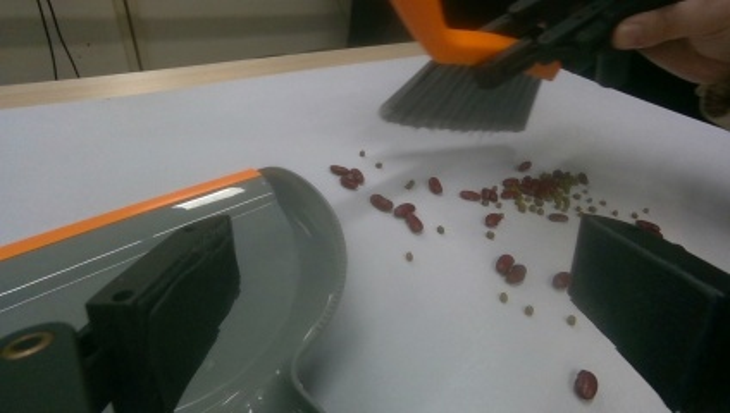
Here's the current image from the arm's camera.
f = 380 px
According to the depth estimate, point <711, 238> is 28.5 cm from the camera.
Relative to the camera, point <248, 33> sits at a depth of 142.3 cm.
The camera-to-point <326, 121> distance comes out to 33.6 cm.
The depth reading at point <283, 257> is 20.5 cm.
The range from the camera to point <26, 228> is 19.5 cm.
